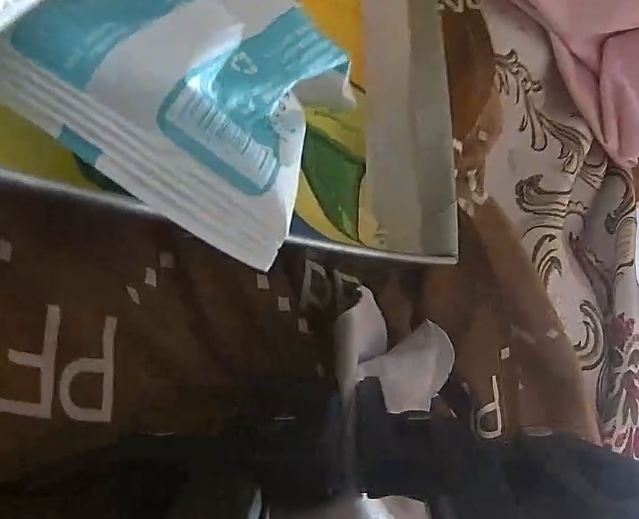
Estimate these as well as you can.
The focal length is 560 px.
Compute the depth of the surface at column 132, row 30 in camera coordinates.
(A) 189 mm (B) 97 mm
(B)
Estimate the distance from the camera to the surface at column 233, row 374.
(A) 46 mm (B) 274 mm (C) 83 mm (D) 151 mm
(D)
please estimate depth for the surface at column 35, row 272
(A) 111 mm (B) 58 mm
(A)
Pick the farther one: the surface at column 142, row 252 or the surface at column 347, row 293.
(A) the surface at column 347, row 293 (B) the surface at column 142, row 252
(A)
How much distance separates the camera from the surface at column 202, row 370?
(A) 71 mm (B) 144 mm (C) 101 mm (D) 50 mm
(B)
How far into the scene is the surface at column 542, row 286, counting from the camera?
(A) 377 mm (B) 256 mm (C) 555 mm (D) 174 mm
(B)
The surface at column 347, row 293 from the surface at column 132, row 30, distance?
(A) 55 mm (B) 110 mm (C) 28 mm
(B)
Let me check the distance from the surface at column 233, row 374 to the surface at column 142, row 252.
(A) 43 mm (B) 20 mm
(A)
